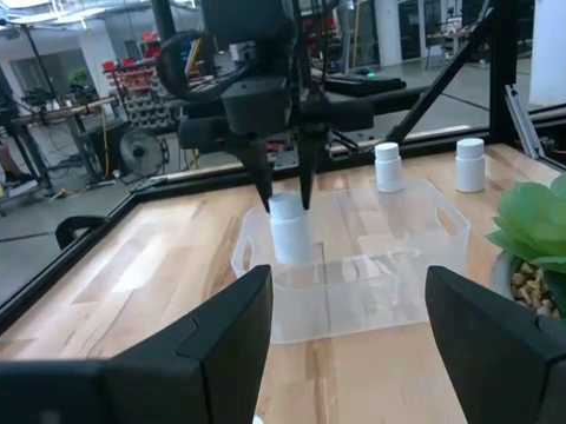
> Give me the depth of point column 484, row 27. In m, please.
0.724 m
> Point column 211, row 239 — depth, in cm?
61.4 cm
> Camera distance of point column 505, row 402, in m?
0.066 m
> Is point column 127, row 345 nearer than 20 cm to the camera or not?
no
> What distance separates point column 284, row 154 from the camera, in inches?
32.2 in
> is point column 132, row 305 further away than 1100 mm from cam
no
